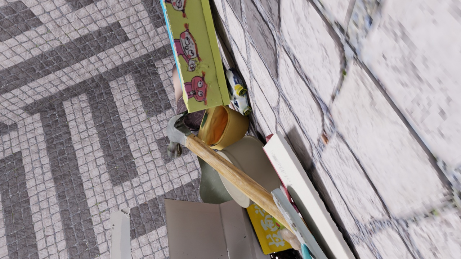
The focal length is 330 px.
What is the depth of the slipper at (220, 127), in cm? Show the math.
Opposite edges: (204, 114), (245, 136)
Physical span parallel to the image plane ≈ 10.3 cm
Span in pixels = √((245 - 204)² + (136 - 114)²) = 47 px
Depth = focal length × physical span / span in pixels = 330 × 10.3 / 47 = 72.3 cm
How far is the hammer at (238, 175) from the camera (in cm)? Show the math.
Opposite edges: (169, 120), (293, 232)
Physical span parallel to the image plane ≈ 29.2 cm
Span in pixels = √((293 - 169)² + (232 - 120)²) = 167 px
Depth = focal length × physical span / span in pixels = 330 × 29.2 / 167 = 57.7 cm
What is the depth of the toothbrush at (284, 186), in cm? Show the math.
Opposite edges: (270, 133), (297, 213)
Physical span parallel to the image plane ≈ 14.1 cm
Span in pixels = √((297 - 270)² + (213 - 133)²) = 84 px
Depth = focal length × physical span / span in pixels = 330 × 14.1 / 84 = 55.4 cm
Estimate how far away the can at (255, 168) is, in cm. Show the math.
Opposite edges: (219, 150), (250, 205)
Physical span parallel to the image plane ≈ 12.6 cm
Span in pixels = √((250 - 219)² + (205 - 150)²) = 63 px
Depth = focal length × physical span / span in pixels = 330 × 12.6 / 63 = 66.0 cm
